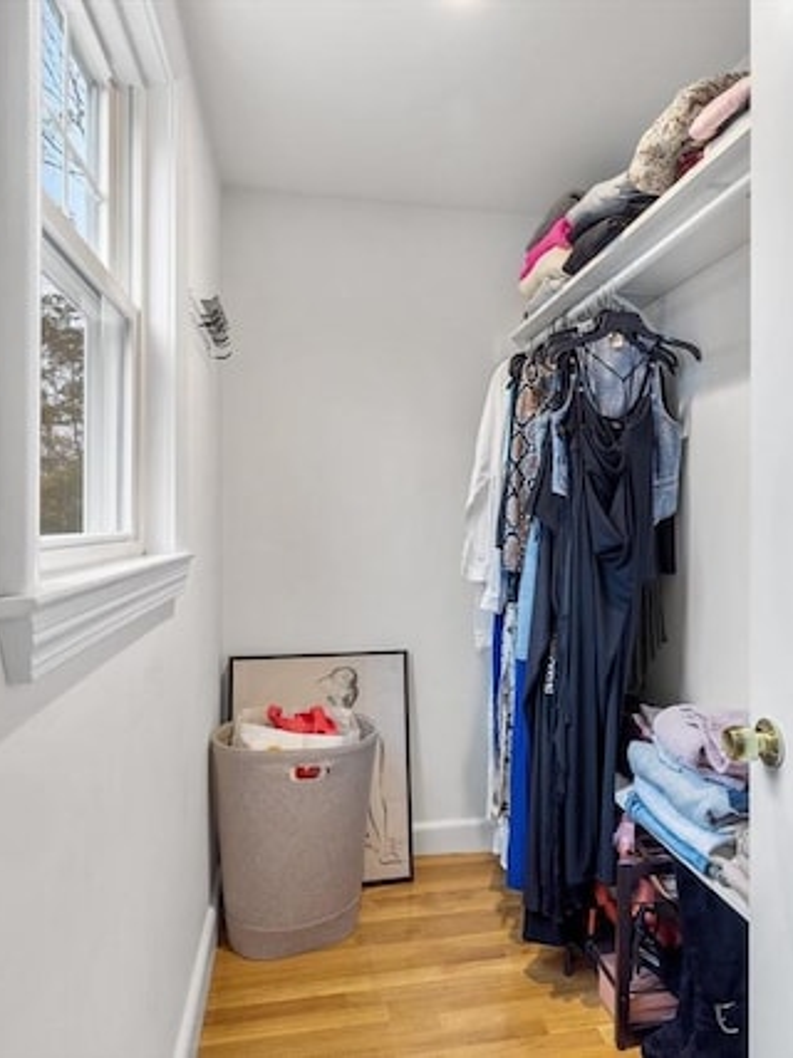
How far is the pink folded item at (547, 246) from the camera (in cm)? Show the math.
Edge pixels: (520, 273), (569, 227)
Physical size ≈ 20.7 cm
Size in the image = √((569 - 520)² + (273 - 227)²) = 67 px
Focal length ≈ 700 px
Distance from the camera = focal length · physical size / size in the image = 700 · 20.7 / 67 = 216.3 cm
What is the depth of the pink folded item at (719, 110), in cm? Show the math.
Edge pixels: (690, 140), (751, 81)
Physical size ≈ 16.1 cm
Size in the image = √((751 - 690)² + (140 - 81)²) = 85 px
Distance from the camera = focal length · physical size / size in the image = 700 · 16.1 / 85 = 132.6 cm
